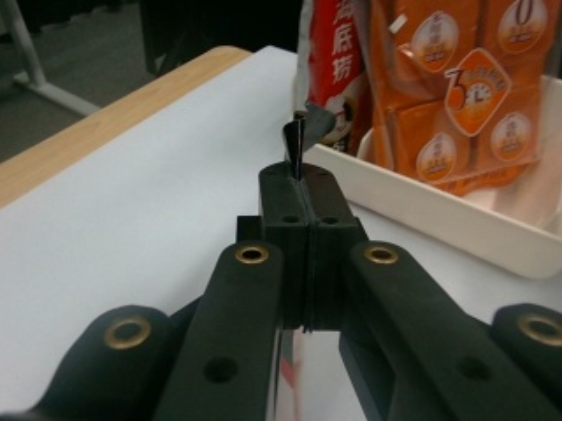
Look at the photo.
<question>Would point 411,41 be more than 10 cm from the camera in this shot?
1. No
2. Yes</question>
<answer>2</answer>
<question>Would point 106,25 be more than 100 cm from the camera in this shot?
1. No
2. Yes</question>
<answer>2</answer>
<question>Would point 374,376 be more than 20 cm from the camera in this shot?
1. No
2. Yes</question>
<answer>1</answer>
<question>Would point 536,49 be more than 50 cm from the camera in this shot?
1. Yes
2. No</question>
<answer>2</answer>
